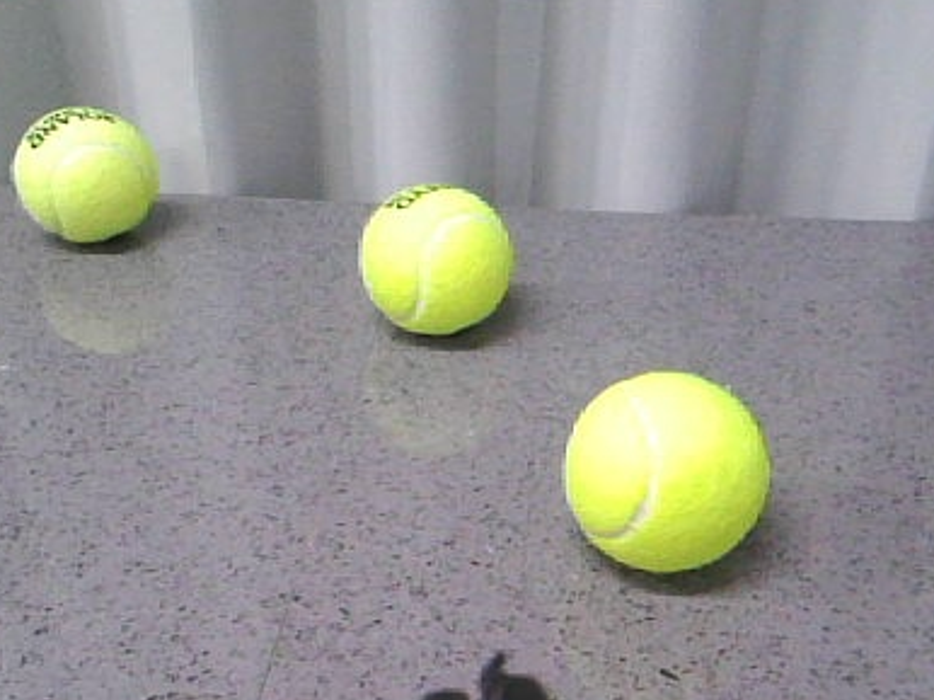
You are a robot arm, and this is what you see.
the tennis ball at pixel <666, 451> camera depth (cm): 36.9
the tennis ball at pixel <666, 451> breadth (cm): 6.6
